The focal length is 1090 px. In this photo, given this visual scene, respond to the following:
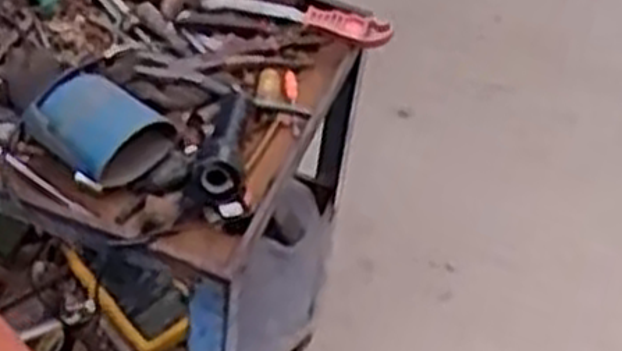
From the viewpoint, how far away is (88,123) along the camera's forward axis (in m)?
0.999

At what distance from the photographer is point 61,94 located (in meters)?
1.026

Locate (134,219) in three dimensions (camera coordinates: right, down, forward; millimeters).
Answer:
(-163, 40, 1005)

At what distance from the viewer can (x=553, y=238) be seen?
1.898 metres

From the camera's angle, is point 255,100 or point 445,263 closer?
point 255,100

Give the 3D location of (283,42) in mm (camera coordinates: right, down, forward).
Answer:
(-30, -145, 1183)

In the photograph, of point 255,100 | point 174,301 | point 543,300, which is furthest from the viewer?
point 543,300

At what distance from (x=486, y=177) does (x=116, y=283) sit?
85.9 centimetres

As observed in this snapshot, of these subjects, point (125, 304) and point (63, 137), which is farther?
point (125, 304)

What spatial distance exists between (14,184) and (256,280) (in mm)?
351

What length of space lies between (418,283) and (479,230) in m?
0.143

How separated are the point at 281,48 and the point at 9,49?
0.938ft

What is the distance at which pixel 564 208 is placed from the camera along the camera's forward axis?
1905mm

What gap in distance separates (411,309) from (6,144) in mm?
953

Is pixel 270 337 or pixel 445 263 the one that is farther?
pixel 445 263

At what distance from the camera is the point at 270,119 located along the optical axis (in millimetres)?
1120

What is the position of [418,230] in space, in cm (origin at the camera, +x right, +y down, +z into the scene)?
(18.9, 9.7, 193.5)

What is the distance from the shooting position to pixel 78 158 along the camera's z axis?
988 millimetres

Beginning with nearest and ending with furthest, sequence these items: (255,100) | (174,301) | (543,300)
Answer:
(255,100), (174,301), (543,300)

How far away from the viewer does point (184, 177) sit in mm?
1036

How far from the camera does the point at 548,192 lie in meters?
1.908

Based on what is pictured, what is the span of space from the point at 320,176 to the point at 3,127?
1.547ft

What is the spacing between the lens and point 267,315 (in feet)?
4.164
